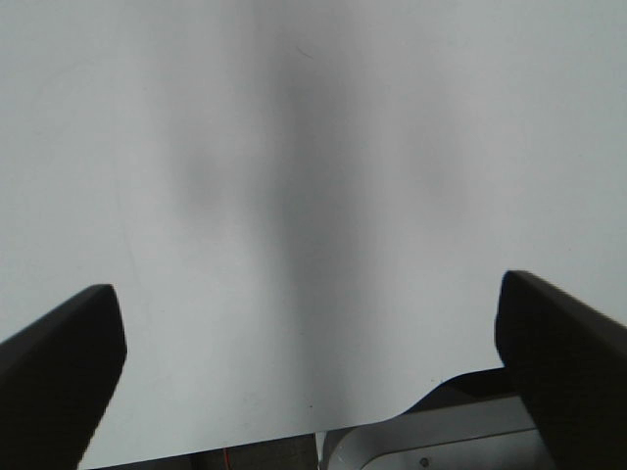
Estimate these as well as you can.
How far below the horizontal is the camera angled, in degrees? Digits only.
77
